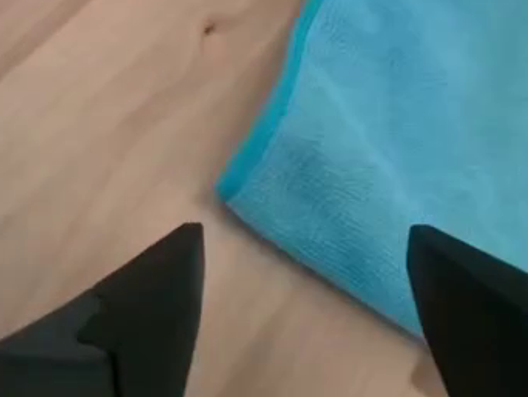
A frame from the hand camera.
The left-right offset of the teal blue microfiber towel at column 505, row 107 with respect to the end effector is 3.3 in to the right.
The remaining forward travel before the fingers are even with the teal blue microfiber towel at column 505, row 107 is 3.3 in.
